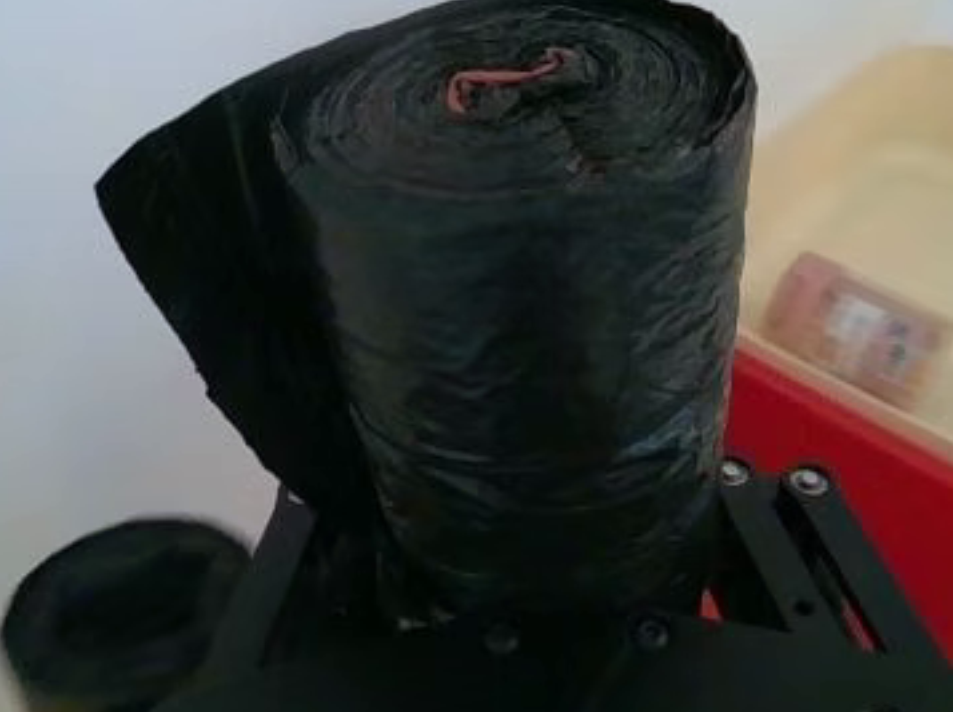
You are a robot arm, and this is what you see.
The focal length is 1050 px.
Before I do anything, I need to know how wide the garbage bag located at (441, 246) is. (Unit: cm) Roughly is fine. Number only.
6
